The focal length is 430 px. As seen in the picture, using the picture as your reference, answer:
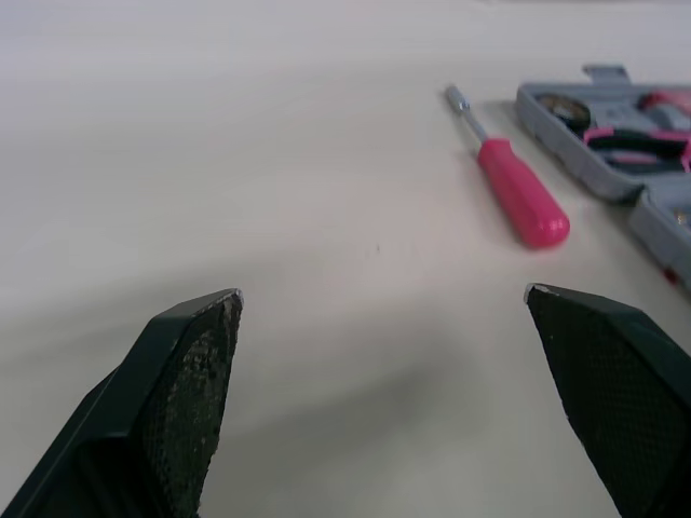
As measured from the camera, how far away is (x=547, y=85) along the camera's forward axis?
29.3 cm

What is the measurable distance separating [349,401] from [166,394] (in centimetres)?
7.6

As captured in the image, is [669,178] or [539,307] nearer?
[539,307]

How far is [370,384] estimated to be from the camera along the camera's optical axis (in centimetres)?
13.5

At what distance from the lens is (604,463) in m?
0.073

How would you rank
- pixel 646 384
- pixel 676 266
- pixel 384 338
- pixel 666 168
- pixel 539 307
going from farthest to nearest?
pixel 666 168, pixel 676 266, pixel 384 338, pixel 539 307, pixel 646 384

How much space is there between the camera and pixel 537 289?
0.099 metres

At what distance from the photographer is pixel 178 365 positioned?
0.217ft

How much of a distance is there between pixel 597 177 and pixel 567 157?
25mm

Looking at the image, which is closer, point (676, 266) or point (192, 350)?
point (192, 350)

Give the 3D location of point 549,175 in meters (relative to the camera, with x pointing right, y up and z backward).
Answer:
(0.118, 0.051, -0.245)

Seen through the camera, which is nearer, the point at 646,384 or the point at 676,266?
the point at 646,384

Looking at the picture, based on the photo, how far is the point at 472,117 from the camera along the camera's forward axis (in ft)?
0.858

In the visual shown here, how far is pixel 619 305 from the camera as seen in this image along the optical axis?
78 mm

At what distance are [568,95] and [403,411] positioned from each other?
274 millimetres

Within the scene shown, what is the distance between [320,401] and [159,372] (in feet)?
0.238

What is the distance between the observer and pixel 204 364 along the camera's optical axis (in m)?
0.077

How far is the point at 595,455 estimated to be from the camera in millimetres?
76

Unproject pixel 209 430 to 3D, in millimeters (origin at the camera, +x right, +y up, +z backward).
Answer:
(-25, -31, -78)

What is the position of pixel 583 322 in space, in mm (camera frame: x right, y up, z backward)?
(45, -11, -80)

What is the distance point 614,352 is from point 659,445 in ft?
0.048

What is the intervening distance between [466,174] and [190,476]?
20.2 centimetres

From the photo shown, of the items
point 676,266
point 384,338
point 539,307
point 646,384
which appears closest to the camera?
point 646,384
